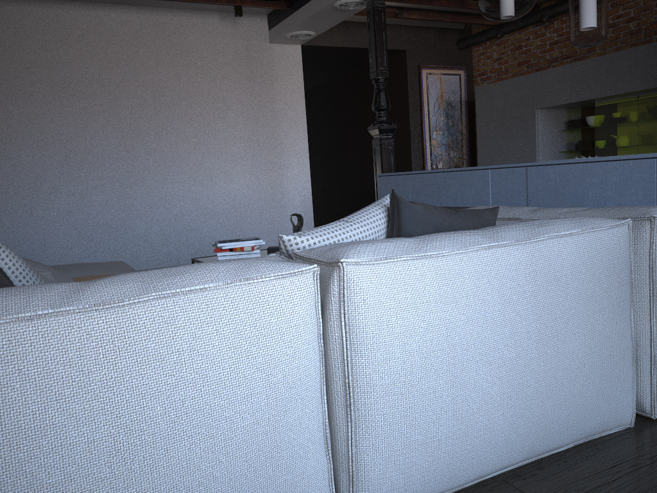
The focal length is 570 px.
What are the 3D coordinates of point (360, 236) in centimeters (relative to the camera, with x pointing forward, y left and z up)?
(165, -9, 4)

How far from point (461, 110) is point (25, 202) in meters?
5.48

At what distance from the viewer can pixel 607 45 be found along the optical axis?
608 cm

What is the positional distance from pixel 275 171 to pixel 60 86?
2.39m

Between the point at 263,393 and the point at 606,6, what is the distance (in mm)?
2978

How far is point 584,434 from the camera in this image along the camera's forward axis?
5.49ft

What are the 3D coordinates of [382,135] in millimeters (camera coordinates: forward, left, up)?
(5071, -483, 1019)

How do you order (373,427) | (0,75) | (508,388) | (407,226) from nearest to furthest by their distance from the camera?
(373,427) < (508,388) < (407,226) < (0,75)

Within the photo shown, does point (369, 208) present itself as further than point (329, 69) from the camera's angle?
No

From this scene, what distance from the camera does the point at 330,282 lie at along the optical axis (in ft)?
4.22

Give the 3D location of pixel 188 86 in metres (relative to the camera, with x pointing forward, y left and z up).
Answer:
(6.16, 1.52, 1.77)

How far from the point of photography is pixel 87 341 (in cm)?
102

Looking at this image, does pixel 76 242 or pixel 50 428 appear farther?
pixel 76 242

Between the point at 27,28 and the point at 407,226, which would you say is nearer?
the point at 407,226

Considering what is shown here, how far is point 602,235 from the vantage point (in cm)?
166

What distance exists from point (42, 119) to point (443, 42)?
199 inches

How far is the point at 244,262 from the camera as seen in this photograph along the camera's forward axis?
126 centimetres

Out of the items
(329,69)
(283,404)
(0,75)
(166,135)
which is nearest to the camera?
(283,404)

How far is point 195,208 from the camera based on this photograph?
6.30m

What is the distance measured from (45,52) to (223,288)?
542 cm

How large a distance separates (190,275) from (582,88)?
216 inches

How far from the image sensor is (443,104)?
25.1 ft

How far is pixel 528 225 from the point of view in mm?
1648
